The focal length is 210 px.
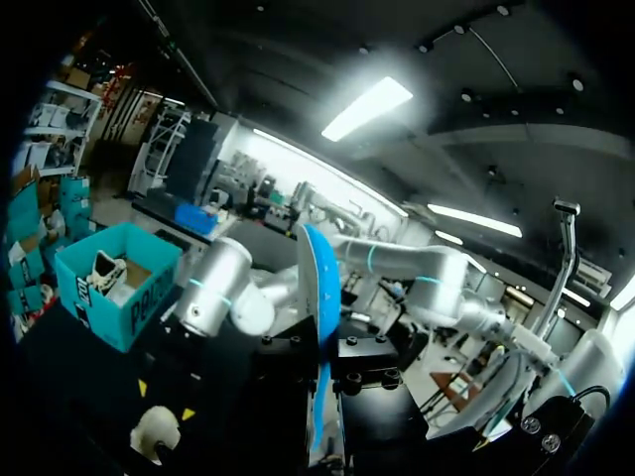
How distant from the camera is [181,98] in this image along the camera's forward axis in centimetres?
368.3

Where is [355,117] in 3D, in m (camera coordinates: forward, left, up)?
(2.138, -0.381, 1.499)

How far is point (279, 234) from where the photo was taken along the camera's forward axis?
2.519 metres

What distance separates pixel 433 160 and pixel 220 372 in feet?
14.195

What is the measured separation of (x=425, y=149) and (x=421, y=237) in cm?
315.8

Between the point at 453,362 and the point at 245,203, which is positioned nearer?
the point at 453,362

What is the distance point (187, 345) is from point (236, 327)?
0.391ft

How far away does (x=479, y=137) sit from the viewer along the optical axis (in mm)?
1744

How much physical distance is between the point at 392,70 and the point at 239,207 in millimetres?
3978

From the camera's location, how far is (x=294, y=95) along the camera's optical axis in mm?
3390

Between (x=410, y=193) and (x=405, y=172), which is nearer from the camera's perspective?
(x=405, y=172)

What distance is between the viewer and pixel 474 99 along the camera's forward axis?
146.5 cm

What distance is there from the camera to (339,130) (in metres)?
2.731

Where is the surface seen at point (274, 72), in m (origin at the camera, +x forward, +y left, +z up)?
(2.697, 0.863, 3.014)

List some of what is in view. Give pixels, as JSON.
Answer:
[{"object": "insole", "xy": [321, 327]}]

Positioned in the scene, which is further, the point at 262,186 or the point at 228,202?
the point at 262,186

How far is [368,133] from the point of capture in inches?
151.78

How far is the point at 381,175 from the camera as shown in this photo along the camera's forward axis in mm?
5482
